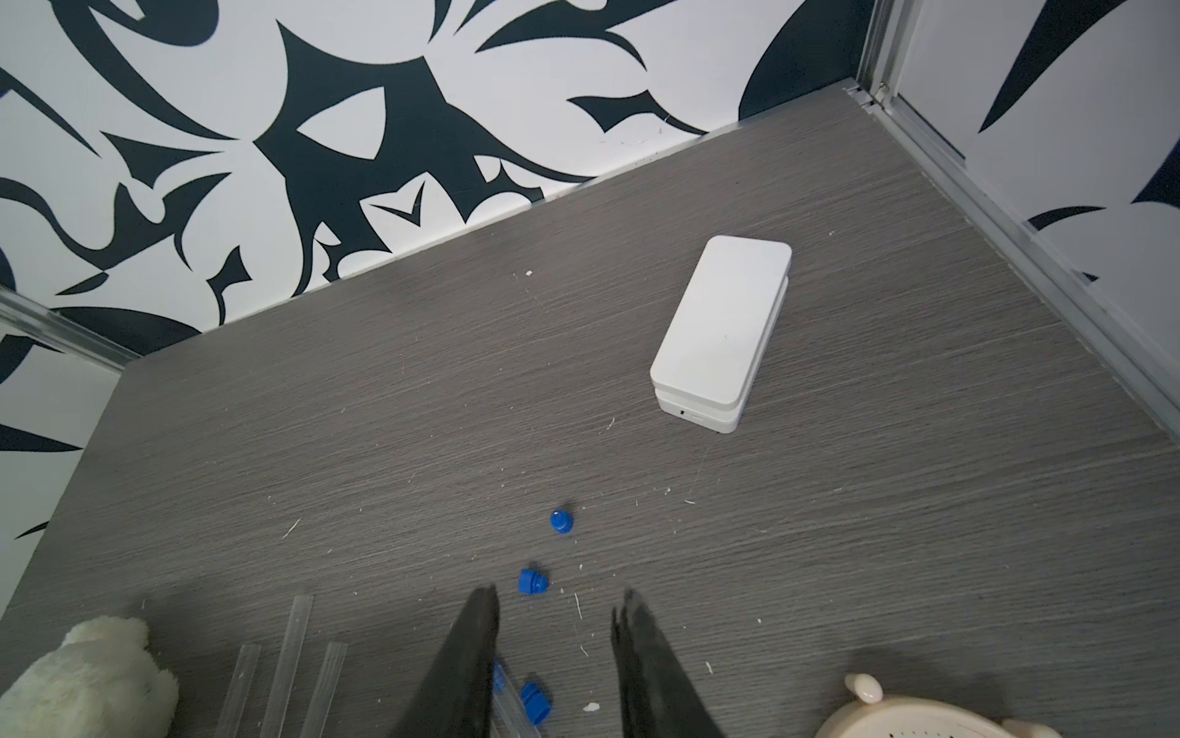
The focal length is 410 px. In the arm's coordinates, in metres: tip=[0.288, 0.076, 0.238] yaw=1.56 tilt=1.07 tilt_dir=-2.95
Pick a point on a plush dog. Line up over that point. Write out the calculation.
Plush dog: pixel (96, 690)
Where the gripper would land: (692, 640)
Offset right in the picture ≈ -0.426 m
Offset up in the picture ≈ -0.033 m
Picture right, in the arm's axes = (cos(yaw), sin(yaw)) = (cos(1.56), sin(1.56)) = (0.011, 1.000)
Picture up, in the arm's axes = (-sin(yaw), cos(yaw)) = (-1.000, 0.011)
Move = offset right * picture right + offset up * picture up = -0.426 * (0.011, 1.000) + (-0.033) * (-1.000, 0.011) = (0.028, -0.426) m
Target = tip + move = (0.288, 0.076) + (0.028, -0.426) = (0.316, -0.350) m
Length of the move = sqrt(0.028^2 + (-0.426)^2) = 0.427 m
Lined up before the move (within 0.02 m)? 0.427 >= 0.02, so no
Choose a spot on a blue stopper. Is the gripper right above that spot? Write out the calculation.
Blue stopper: pixel (538, 708)
Where the gripper would land: (692, 640)
Offset right in the picture ≈ -0.104 m
Offset up in the picture ≈ -0.037 m
Picture right, in the arm's axes = (cos(yaw), sin(yaw)) = (cos(1.56), sin(1.56)) = (0.011, 1.000)
Picture up, in the arm's axes = (-sin(yaw), cos(yaw)) = (-1.000, 0.011)
Move = offset right * picture right + offset up * picture up = -0.104 * (0.011, 1.000) + (-0.037) * (-1.000, 0.011) = (0.036, -0.104) m
Target = tip + move = (0.288, 0.076) + (0.036, -0.104) = (0.324, -0.028) m
Length of the move = sqrt(0.036^2 + (-0.104)^2) = 0.110 m
Lined up (within 0.02 m)? 0.110 >= 0.02, so no
